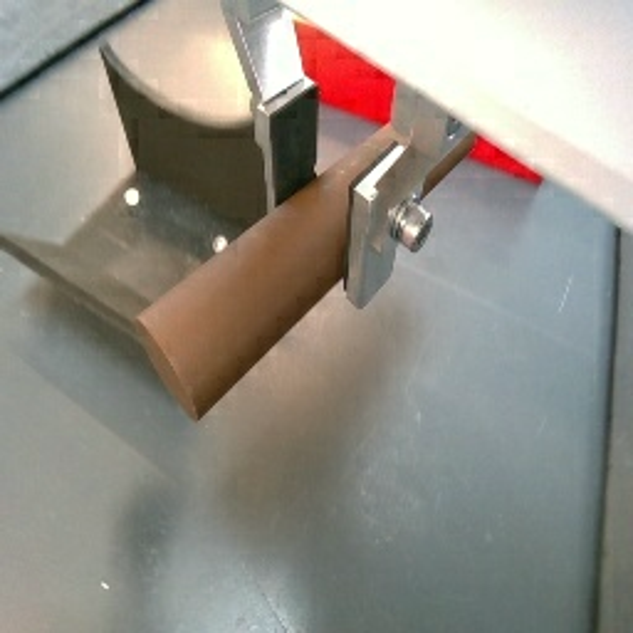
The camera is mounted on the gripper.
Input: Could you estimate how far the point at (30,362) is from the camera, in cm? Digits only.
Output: 21.9
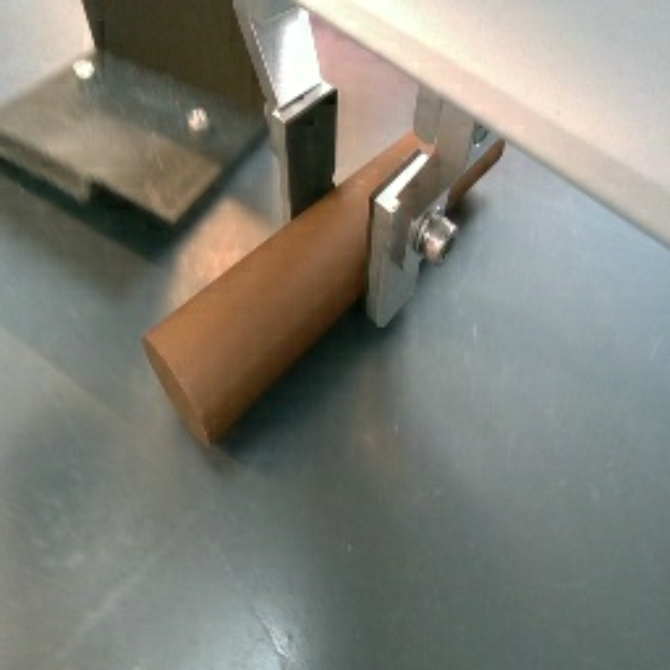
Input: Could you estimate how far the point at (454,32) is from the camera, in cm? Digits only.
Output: 6.7
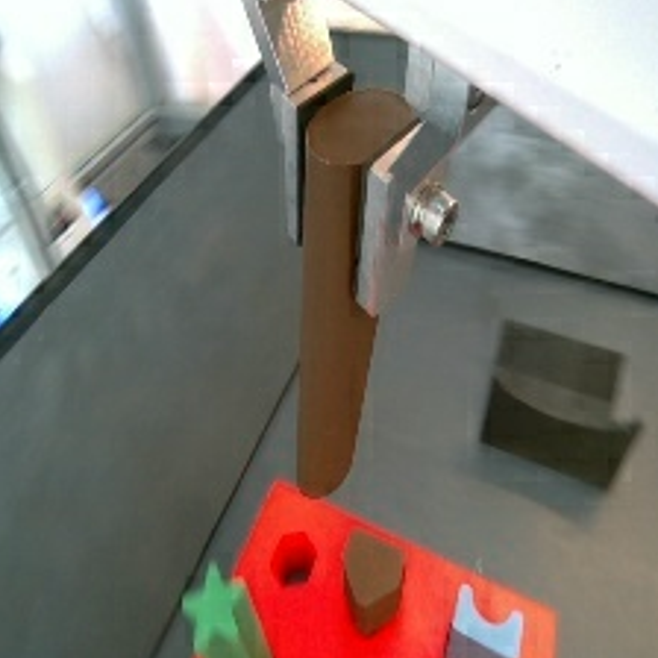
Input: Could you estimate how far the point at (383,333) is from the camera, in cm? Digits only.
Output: 55.8
